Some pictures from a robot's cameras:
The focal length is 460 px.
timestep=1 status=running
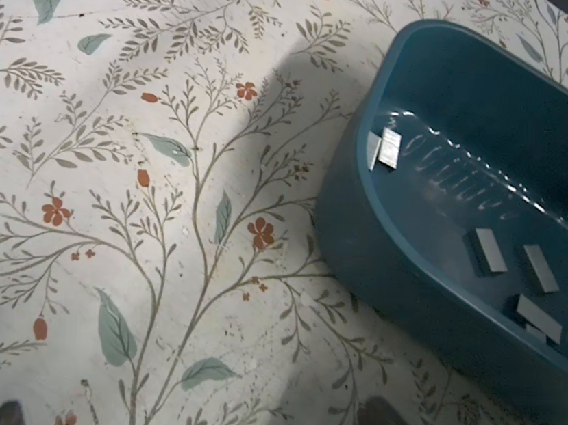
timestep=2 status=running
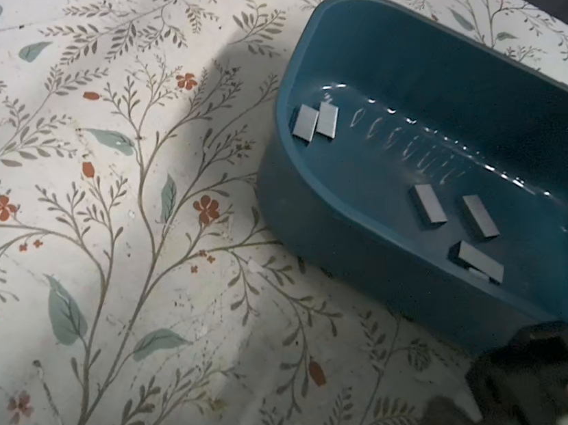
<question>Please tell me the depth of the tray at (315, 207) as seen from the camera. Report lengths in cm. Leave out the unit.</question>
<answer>21.0</answer>
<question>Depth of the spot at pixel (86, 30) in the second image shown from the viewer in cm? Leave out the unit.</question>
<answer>28.0</answer>
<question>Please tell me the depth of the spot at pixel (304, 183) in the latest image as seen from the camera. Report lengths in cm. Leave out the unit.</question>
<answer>20.6</answer>
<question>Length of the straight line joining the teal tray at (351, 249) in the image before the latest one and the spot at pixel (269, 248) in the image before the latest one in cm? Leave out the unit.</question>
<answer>4.4</answer>
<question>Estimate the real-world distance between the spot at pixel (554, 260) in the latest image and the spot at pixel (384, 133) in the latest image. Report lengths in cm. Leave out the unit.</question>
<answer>12.5</answer>
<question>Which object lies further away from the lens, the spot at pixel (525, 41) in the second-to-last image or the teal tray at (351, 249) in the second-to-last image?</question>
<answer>spot at pixel (525, 41) in the second-to-last image</answer>
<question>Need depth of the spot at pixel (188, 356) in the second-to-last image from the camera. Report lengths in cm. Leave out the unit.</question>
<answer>20.9</answer>
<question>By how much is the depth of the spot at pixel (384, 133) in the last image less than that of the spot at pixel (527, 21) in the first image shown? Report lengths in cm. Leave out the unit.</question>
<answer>13.2</answer>
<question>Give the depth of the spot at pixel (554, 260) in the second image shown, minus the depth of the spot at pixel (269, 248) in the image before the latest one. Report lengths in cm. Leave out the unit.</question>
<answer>8.4</answer>
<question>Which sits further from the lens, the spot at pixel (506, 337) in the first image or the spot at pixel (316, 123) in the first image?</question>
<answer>spot at pixel (316, 123) in the first image</answer>
